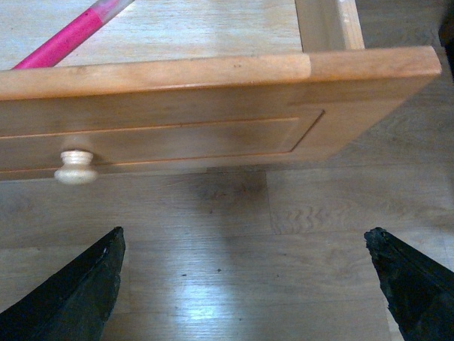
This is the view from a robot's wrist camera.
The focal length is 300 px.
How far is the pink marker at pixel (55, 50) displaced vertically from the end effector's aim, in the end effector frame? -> Around 1.3 inches up, I think.
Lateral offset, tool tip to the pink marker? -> Roughly 5.4 inches left for the pink marker.
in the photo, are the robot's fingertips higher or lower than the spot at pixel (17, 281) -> In the photo, the robot's fingertips appear higher than the spot at pixel (17, 281).
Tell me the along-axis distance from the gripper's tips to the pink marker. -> 6.9 inches in the pointing direction.
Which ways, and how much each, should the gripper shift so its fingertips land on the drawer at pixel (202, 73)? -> I'd say 0.5 inches left, 1.6 inches up and 2.0 inches forward.
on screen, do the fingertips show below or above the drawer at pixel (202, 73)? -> In the image, the fingertips are below the drawer at pixel (202, 73).
